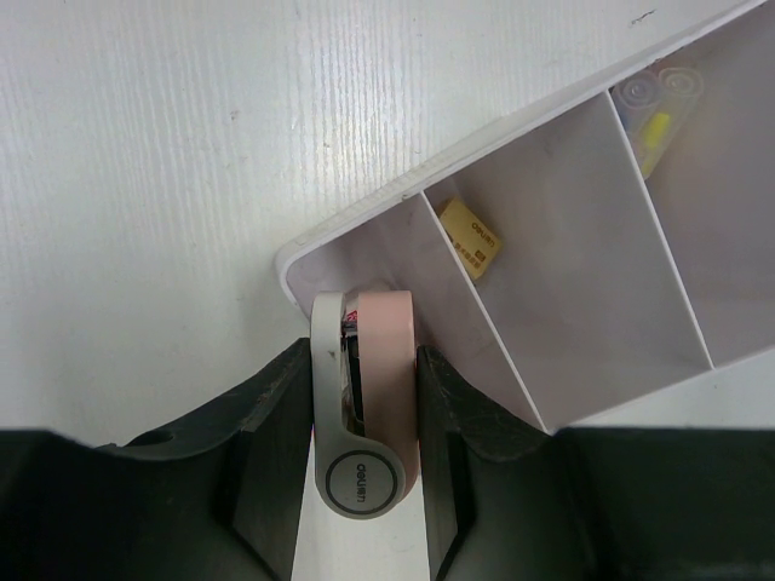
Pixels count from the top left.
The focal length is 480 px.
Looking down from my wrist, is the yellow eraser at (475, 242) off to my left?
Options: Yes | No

No

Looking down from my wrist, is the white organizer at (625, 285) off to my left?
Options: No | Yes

No

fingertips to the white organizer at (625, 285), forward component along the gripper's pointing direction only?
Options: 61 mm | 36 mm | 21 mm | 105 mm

21 mm

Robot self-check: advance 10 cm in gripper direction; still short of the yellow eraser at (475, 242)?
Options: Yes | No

No

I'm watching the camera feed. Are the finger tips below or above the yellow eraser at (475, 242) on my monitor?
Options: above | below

below

